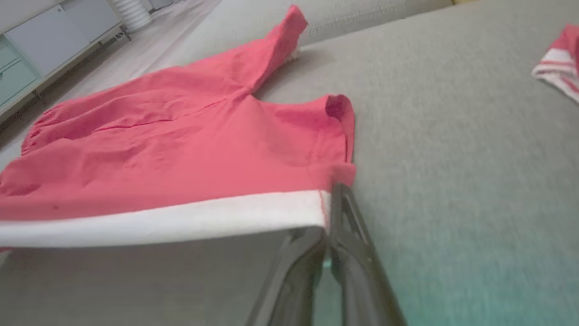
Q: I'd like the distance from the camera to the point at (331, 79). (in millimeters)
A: 252 millimeters
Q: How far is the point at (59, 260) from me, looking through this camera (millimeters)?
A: 220 millimeters
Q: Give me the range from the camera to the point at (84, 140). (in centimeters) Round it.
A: 26 centimeters
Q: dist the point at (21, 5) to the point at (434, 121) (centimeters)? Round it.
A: 338 centimeters
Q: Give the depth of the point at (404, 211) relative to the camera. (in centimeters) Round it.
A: 14 centimeters
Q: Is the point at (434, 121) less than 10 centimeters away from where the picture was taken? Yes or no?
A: No
